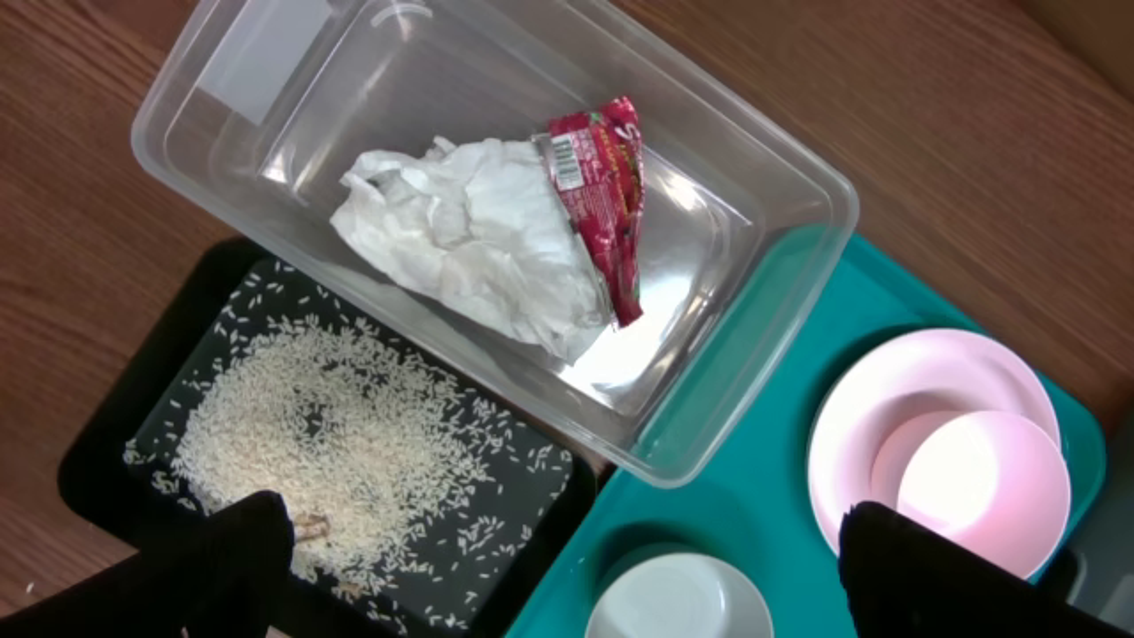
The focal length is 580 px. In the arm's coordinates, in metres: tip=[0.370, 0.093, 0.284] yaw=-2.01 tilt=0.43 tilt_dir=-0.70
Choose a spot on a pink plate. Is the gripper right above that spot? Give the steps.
Pink plate: at (939, 371)
Going straight down, the gripper lands at: (517, 356)
Offset right in the picture ≈ 0.294 m
Offset up in the picture ≈ -0.010 m
Picture right, in the arm's axes = (cos(yaw), sin(yaw)) = (cos(-2.01), sin(-2.01)) = (-0.425, -0.905)
Picture up, in the arm's axes = (-sin(yaw), cos(yaw)) = (0.905, -0.425)
Move = offset right × picture right + offset up × picture up = 0.294 × (-0.425, -0.905) + (-0.010) × (0.905, -0.425) = (-0.134, -0.262) m
New position = tip + move = (0.370, 0.093) + (-0.134, -0.262) = (0.236, -0.169) m
Distance to move = √((-0.134)² + (-0.262)²) = 0.294 m
Lined up (within 0.02 m)? 0.294 ≥ 0.02, so no
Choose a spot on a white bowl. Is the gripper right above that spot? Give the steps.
White bowl: at (683, 596)
Going straight down, the gripper lands at: (517, 356)
Offset right in the picture ≈ 0.114 m
Offset up in the picture ≈ -0.166 m
Picture right, in the arm's axes = (cos(yaw), sin(yaw)) = (cos(-2.01), sin(-2.01)) = (-0.425, -0.905)
Picture up, in the arm's axes = (-sin(yaw), cos(yaw)) = (0.905, -0.425)
Move = offset right × picture right + offset up × picture up = 0.114 × (-0.425, -0.905) + (-0.166) × (0.905, -0.425) = (-0.199, -0.033) m
New position = tip + move = (0.370, 0.093) + (-0.199, -0.033) = (0.171, 0.060) m
Distance to move = √((-0.199)² + (-0.033)²) = 0.202 m
Lined up (within 0.02 m)? 0.202 ≥ 0.02, so no
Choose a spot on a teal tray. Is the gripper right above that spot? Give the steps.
Teal tray: at (737, 514)
Going straight down, the gripper lands at: (517, 356)
Offset right in the picture ≈ 0.154 m
Offset up in the picture ≈ -0.111 m
Picture right, in the arm's axes = (cos(yaw), sin(yaw)) = (cos(-2.01), sin(-2.01)) = (-0.425, -0.905)
Picture up, in the arm's axes = (-sin(yaw), cos(yaw)) = (0.905, -0.425)
Move = offset right × picture right + offset up × picture up = 0.154 × (-0.425, -0.905) + (-0.111) × (0.905, -0.425) = (-0.166, -0.092) m
New position = tip + move = (0.370, 0.093) + (-0.166, -0.092) = (0.204, 0.001) m
Distance to move = √((-0.166)² + (-0.092)²) = 0.190 m
Lined up (within 0.02 m)? 0.190 ≥ 0.02, so no
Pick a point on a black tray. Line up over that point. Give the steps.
Black tray: at (108, 493)
Going straight down, the gripper lands at: (517, 356)
Offset right in the picture ≈ -0.254 m
Offset up in the picture ≈ -0.086 m
Picture right, in the arm's axes = (cos(yaw), sin(yaw)) = (cos(-2.01), sin(-2.01)) = (-0.425, -0.905)
Picture up, in the arm's axes = (-sin(yaw), cos(yaw)) = (0.905, -0.425)
Move = offset right × picture right + offset up × picture up = -0.254 × (-0.425, -0.905) + (-0.086) × (0.905, -0.425) = (0.030, 0.266) m
New position = tip + move = (0.370, 0.093) + (0.030, 0.266) = (0.400, 0.359) m
Distance to move = √(0.030² + 0.266²) = 0.268 m
Lined up before moving (within 0.02 m)? 0.268 ≥ 0.02, so no
